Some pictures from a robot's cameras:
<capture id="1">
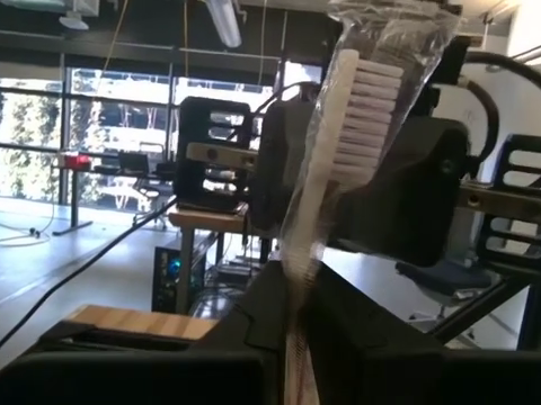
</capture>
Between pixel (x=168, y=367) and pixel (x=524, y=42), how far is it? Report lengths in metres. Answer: ~5.32 m
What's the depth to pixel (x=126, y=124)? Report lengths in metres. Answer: ~4.61 m
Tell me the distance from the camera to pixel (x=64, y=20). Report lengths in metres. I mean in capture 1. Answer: ~4.27 m
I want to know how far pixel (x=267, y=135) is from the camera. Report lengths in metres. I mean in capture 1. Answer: ~0.16 m
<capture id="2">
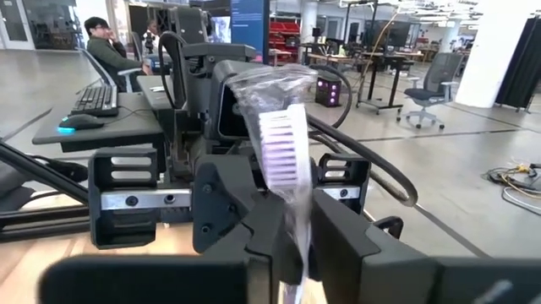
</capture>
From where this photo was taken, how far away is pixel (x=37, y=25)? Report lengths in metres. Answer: ~4.71 m
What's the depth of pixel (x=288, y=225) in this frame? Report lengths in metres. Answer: ~0.10 m
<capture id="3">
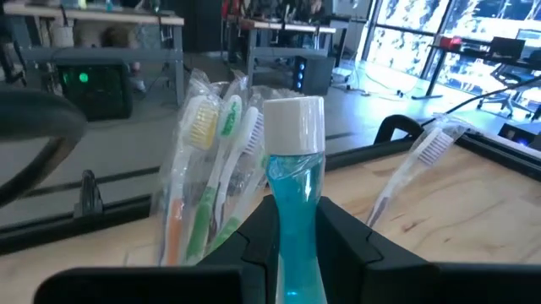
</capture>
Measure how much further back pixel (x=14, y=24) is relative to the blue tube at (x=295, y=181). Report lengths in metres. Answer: ~2.07 m
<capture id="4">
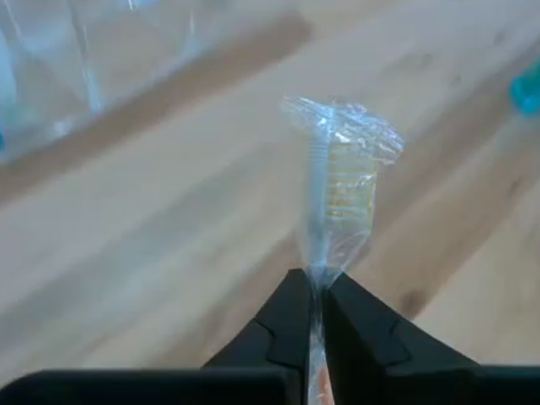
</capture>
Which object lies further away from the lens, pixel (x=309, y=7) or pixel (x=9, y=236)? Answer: Pixel (x=309, y=7)
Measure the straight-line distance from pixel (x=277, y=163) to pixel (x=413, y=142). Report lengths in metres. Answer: ~0.10 m
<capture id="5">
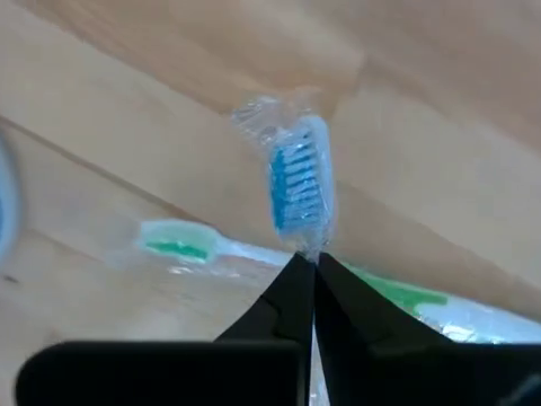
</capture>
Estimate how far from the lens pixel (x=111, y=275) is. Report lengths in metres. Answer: ~0.17 m
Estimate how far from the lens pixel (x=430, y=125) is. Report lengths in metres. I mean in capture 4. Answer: ~0.27 m
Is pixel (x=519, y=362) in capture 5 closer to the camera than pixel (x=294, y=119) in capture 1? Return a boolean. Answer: True
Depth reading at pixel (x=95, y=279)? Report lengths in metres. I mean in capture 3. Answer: ~0.03 m
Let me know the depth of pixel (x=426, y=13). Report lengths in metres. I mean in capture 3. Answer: ~4.41 m
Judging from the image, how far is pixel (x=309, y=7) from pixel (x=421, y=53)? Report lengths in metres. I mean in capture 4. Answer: ~0.09 m
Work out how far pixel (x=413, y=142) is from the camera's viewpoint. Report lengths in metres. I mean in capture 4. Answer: ~0.27 m
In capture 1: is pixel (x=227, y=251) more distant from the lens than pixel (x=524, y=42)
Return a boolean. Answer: False
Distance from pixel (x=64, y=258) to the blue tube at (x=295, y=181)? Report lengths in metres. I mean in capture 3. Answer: ~0.28 m
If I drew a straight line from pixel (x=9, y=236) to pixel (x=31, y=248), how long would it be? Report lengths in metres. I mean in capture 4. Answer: ~0.01 m
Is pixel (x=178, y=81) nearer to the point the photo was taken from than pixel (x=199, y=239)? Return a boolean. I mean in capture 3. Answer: False
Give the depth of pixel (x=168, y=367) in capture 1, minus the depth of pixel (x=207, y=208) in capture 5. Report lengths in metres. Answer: -0.12 m
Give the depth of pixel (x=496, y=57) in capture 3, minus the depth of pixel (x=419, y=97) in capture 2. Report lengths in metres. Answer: -1.15 m
